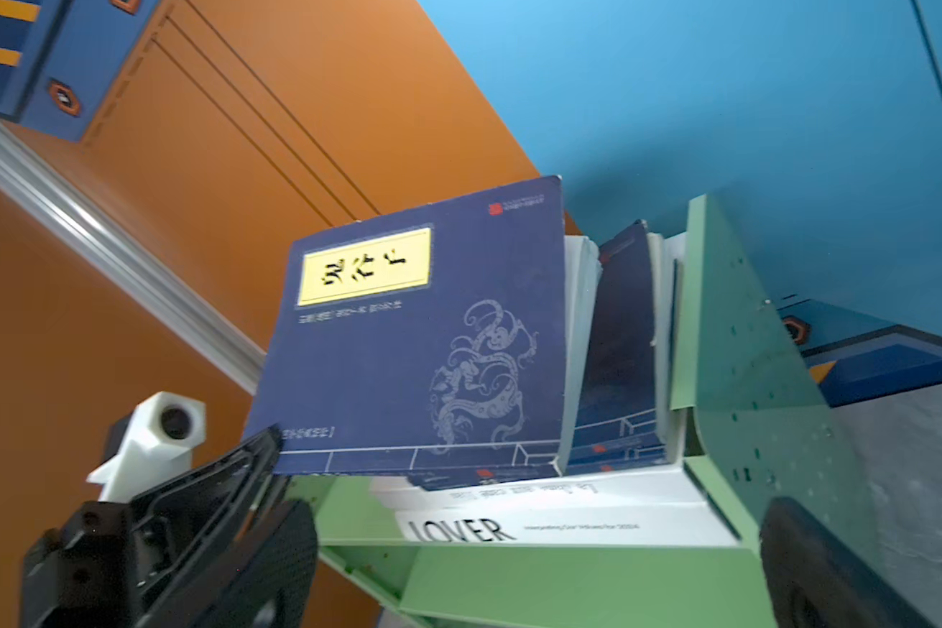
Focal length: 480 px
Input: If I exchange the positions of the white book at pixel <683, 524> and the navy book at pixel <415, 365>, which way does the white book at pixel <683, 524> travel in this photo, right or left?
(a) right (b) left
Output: (b)
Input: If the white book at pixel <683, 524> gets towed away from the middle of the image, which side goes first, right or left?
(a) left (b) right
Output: (b)
